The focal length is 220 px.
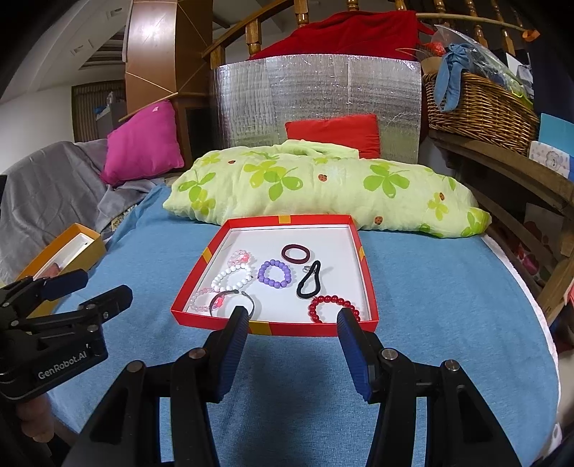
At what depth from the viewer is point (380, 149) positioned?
2.789 feet

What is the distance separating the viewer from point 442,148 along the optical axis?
2.530 feet

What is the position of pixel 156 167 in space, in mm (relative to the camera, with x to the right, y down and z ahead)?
(-512, -321, 687)

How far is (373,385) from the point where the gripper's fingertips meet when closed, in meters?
0.07

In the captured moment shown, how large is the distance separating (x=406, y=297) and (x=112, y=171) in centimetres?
98.9

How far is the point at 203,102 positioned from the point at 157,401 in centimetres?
118.7

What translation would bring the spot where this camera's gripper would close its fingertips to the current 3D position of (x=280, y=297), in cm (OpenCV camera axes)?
(-1.5, 2.5, 16.5)

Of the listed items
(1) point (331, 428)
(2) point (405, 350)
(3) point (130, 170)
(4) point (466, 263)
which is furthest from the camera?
(3) point (130, 170)

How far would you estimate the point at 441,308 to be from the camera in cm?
25.5

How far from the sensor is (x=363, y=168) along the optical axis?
422 millimetres

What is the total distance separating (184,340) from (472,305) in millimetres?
416

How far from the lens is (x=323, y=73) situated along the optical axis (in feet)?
2.32

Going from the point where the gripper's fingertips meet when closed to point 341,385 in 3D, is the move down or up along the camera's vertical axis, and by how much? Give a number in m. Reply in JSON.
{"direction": "down", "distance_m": 0.097}

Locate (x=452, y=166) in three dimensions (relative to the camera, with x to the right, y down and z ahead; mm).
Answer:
(772, -404, 783)

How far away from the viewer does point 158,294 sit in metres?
0.31

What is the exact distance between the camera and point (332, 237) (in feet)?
1.34

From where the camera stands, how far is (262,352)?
8.96 inches

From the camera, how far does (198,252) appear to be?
0.41 metres

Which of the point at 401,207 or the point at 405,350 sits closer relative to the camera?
the point at 405,350

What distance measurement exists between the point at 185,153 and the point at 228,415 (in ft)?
3.20

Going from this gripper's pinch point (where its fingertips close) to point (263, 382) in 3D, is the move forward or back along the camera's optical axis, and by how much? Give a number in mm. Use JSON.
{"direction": "forward", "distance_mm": 68}

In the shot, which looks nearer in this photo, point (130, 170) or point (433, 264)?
point (433, 264)

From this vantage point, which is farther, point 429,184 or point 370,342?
point 429,184

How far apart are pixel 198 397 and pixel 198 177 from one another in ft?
1.77

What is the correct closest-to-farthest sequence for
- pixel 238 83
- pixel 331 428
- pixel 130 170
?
pixel 331 428
pixel 130 170
pixel 238 83

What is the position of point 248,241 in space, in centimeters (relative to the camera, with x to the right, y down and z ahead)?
(-7.9, -1.9, 41.5)

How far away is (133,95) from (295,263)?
3.733 ft
